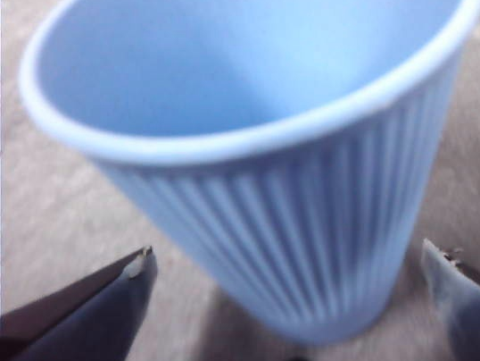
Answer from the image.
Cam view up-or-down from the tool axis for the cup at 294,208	Up.
